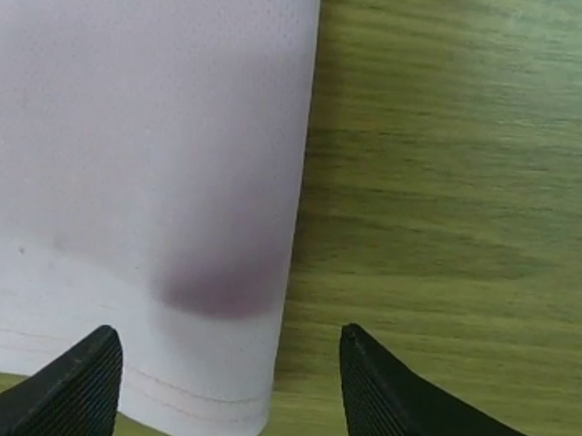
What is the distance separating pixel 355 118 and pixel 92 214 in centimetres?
7.0

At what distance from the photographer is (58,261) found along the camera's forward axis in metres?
0.174

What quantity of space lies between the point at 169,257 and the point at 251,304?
0.023 m

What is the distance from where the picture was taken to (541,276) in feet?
0.523

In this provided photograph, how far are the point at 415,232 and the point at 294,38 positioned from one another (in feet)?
0.180

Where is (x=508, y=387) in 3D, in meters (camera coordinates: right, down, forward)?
(0.060, 0.047, 0.181)

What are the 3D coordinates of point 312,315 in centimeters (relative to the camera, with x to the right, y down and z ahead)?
(0.6, 2.7, 17.6)

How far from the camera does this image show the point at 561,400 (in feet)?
0.593

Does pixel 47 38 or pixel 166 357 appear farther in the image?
pixel 166 357

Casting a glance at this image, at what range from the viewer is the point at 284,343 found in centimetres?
18.3

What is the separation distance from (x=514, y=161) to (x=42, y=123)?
10.8 centimetres

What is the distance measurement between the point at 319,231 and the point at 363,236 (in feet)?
0.036

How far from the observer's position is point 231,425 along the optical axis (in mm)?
179

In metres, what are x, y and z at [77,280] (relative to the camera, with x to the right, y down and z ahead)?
(-0.059, 0.017, 0.177)

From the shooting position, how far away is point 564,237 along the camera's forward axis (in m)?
0.153

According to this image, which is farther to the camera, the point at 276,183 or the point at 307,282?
the point at 307,282

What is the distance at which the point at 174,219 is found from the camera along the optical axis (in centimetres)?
15.5

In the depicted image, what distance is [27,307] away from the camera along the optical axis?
184 mm

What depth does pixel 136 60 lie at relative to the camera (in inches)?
5.49

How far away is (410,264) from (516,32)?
59 millimetres
